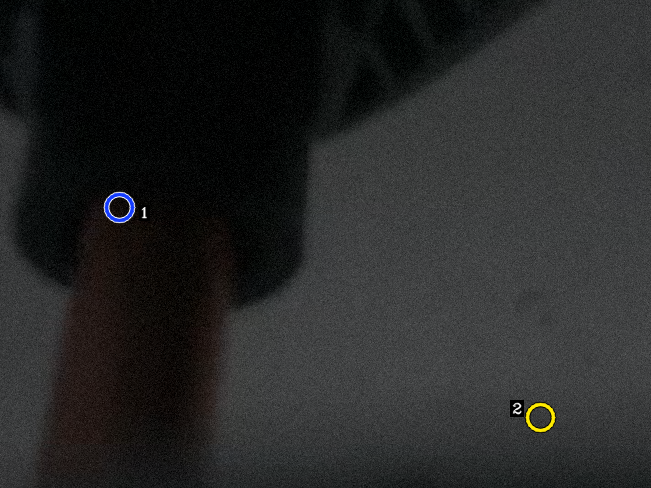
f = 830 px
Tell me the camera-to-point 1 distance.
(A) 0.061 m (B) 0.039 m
(A) 0.061 m
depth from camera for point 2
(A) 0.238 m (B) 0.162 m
(A) 0.238 m
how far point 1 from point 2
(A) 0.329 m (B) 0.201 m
(B) 0.201 m
